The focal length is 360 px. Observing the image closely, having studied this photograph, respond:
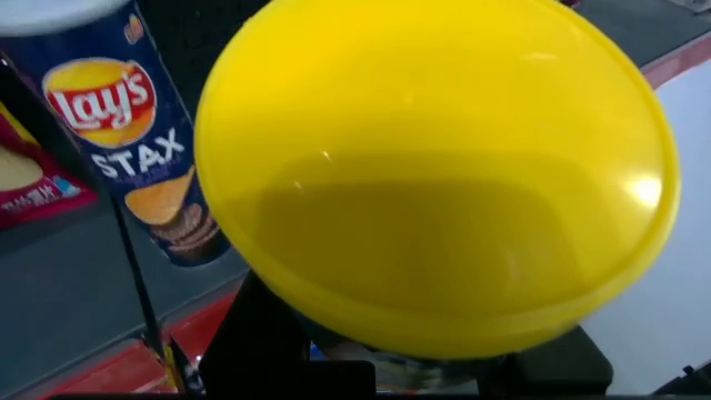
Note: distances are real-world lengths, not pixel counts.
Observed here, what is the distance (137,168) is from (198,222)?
5.8 centimetres

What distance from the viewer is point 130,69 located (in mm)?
178

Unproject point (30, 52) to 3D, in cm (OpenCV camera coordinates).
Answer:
(-14.4, -6.6, 15.8)

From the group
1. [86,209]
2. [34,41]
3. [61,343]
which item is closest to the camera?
[34,41]

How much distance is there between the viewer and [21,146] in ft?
1.080

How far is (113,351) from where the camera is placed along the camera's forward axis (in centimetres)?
24.6

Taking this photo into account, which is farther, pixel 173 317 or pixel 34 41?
pixel 173 317

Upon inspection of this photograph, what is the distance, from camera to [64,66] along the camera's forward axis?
16.4 cm

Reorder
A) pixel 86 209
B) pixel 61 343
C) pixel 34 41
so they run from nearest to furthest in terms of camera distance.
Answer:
pixel 34 41
pixel 61 343
pixel 86 209

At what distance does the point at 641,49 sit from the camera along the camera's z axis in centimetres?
50.3

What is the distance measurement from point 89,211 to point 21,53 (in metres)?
0.217

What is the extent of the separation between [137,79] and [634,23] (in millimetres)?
691

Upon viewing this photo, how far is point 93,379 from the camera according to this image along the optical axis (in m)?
0.236

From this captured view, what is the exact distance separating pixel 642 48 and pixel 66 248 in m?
0.724

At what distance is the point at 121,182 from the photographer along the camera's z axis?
21.8cm

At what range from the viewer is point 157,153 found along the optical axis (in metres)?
0.212

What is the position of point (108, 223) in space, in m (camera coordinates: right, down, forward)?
(-0.225, 0.018, 0.325)

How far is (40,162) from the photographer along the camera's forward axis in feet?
1.086

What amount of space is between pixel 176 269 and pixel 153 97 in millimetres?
149

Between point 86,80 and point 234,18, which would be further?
point 234,18

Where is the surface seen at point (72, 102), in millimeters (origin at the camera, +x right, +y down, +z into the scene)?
(-140, -49, 177)

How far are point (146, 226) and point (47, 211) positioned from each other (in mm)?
160

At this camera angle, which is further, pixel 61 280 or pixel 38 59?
pixel 61 280
